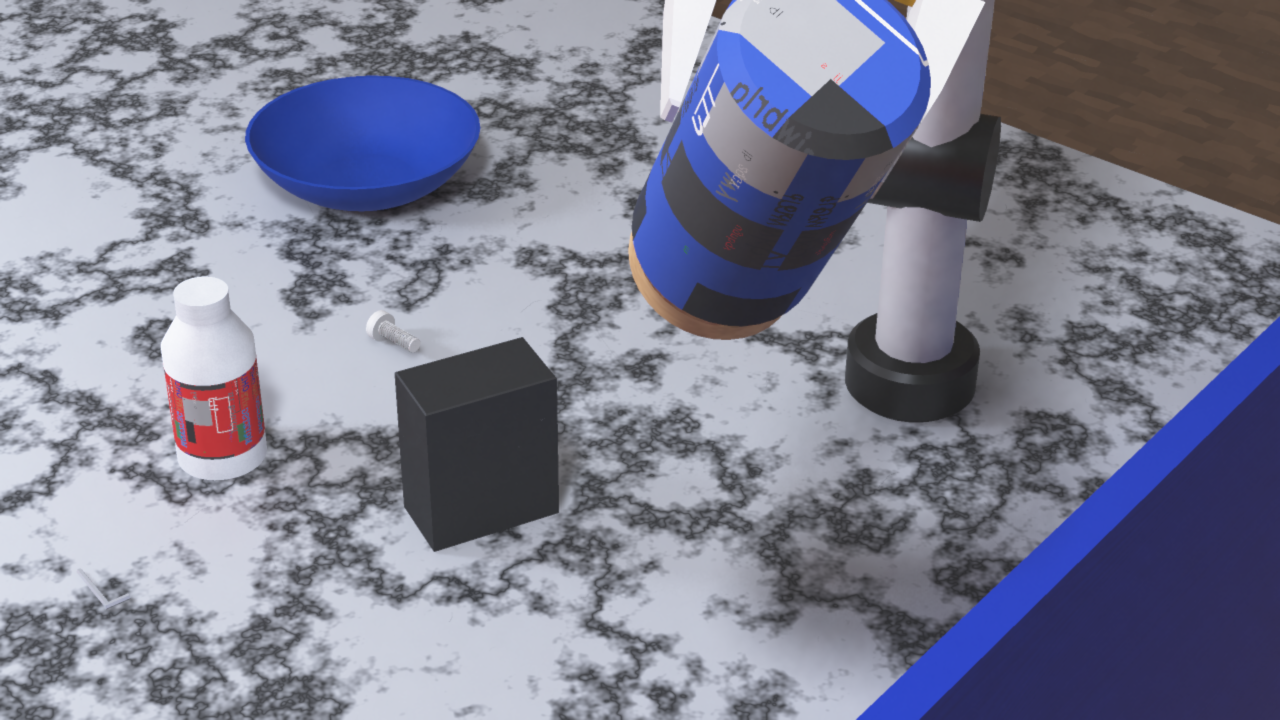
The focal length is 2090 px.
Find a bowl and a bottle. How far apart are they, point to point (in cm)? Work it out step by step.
Bowl: pixel (363, 140), depth ~ 151.7 cm
Bottle: pixel (212, 384), depth ~ 116.6 cm
Difference across the image ~ 17.7 cm
Depth difference = 151.7 - 116.6 = 35.1 cm
Distance = sqrt(difference across the image**2 + depth difference**2) = sqrt(17.7**2 + 35.1**2) = 39.3 cm
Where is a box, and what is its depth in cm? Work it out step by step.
Position in the image: (478, 442)
Opposite edges: (456, 355), (504, 529)
Size in the image = sqrt((504 - 456)**2 + (529 - 355)**2) = 180 px
True size ~ 10.4 cm
Distance = focal length * true size / size in the image = 2090 * 10.4 / 180 = 120.8 cm
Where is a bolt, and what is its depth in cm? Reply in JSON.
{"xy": [388, 330], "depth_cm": 130.8}
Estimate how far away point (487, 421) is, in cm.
112.1
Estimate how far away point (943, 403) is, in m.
1.246
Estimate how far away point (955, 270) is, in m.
1.218
